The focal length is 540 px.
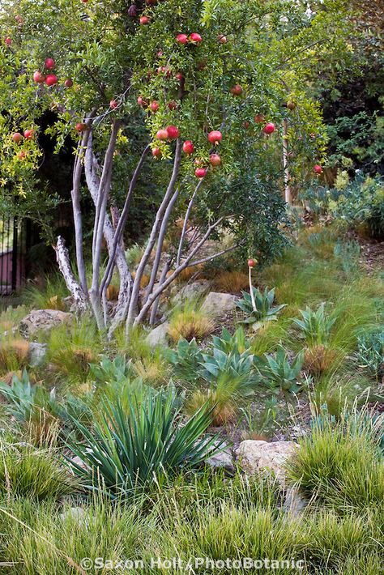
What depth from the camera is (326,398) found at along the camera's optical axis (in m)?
3.59

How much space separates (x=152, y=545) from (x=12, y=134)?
434cm

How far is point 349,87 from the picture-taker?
9469 mm

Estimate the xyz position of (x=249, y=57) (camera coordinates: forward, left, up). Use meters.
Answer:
(4.30, -0.45, 1.82)

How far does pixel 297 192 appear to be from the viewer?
8719 mm

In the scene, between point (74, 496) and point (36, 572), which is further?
point (74, 496)

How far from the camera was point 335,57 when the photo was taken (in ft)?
17.6

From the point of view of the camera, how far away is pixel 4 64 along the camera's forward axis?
17.0 ft

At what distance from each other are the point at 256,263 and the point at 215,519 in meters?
3.50

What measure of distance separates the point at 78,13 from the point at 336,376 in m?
3.74

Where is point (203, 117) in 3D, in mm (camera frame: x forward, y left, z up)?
(4082, -89, 1285)

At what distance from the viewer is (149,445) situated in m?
2.73

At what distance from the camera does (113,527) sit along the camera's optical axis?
225cm

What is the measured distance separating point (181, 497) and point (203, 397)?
1143 millimetres

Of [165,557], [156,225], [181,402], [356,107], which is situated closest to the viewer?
[165,557]

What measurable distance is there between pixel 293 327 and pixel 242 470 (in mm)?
2125

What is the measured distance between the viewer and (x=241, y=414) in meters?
3.69

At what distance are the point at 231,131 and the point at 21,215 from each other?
153 inches

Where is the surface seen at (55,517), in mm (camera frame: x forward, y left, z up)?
(2387, 602, -1012)

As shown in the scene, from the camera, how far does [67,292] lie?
7.59 metres

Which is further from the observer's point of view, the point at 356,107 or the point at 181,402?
the point at 356,107

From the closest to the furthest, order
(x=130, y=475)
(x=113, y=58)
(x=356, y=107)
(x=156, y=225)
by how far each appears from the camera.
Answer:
1. (x=130, y=475)
2. (x=113, y=58)
3. (x=156, y=225)
4. (x=356, y=107)
